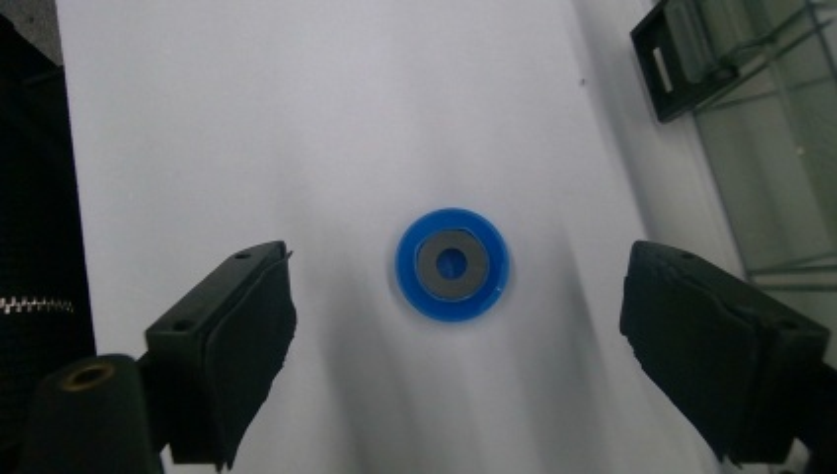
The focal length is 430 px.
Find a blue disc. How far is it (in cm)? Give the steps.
Location: (480, 281)
Edge pixels: (412, 225), (492, 304)
Span in the image = √((492 − 412)² + (304 − 225)²) = 112 px
Actual span ≈ 2.9 cm
Distance = focal length × actual span ÷ span in the image = 430 × 2.9 ÷ 112 = 11.1 cm
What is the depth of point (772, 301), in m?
0.063
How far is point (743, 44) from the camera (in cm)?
8.7
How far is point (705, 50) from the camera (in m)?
0.093
